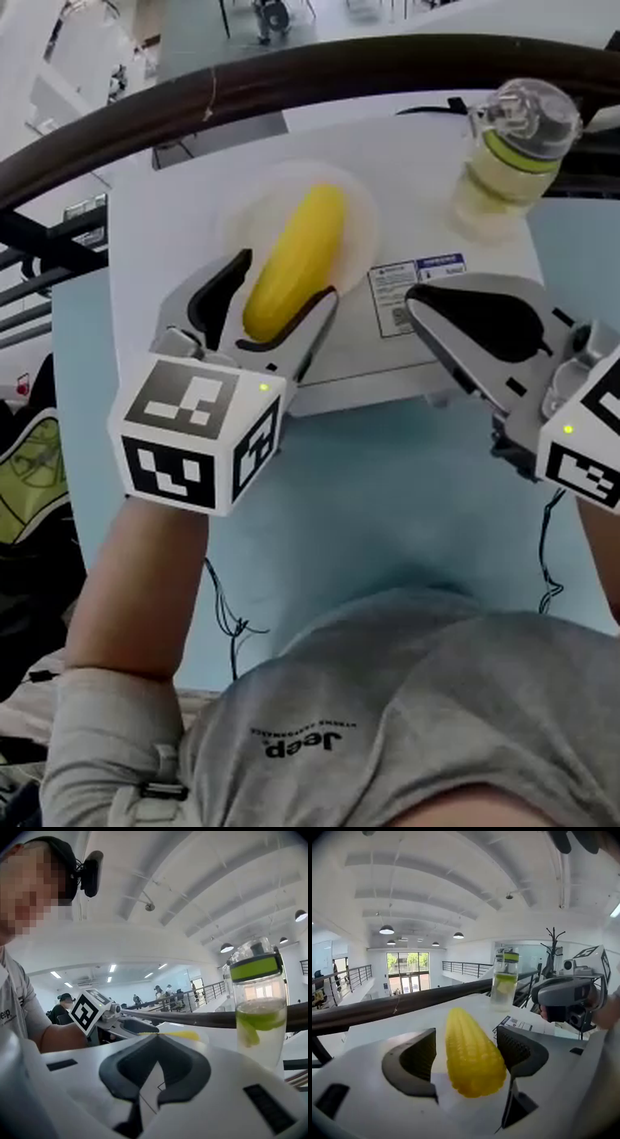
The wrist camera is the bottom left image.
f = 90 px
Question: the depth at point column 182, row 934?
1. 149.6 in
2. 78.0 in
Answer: 1

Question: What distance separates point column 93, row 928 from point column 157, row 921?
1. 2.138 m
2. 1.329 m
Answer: 1

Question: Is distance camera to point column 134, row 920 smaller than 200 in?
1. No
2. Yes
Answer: 2

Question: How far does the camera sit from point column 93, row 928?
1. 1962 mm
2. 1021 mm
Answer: 1

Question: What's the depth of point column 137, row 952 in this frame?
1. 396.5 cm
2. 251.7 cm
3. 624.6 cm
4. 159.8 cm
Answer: 2

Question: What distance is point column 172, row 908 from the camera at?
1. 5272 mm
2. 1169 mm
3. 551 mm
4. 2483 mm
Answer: 4

